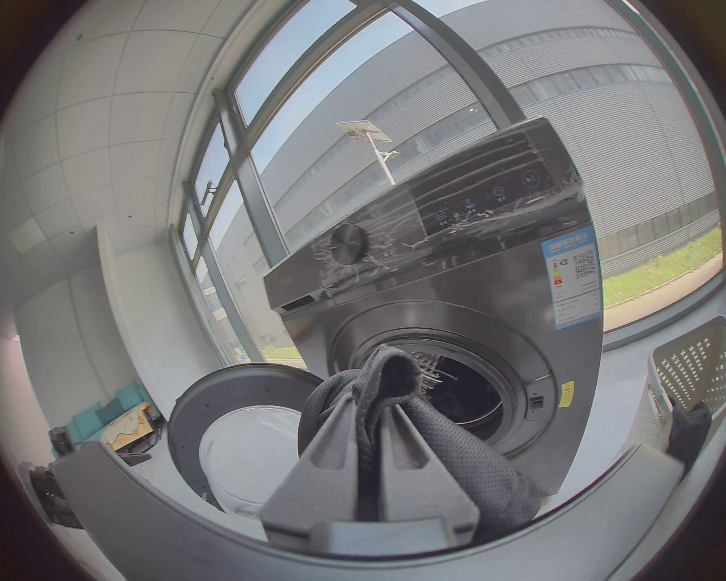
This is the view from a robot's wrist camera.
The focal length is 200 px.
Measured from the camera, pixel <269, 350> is 205.2 cm away.
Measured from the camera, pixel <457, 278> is 22.2 cm away.
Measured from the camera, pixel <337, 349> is 39.1 cm away.
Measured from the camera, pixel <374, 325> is 32.1 cm away.
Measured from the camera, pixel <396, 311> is 28.7 cm away.
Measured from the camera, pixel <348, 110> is 80.1 cm away.
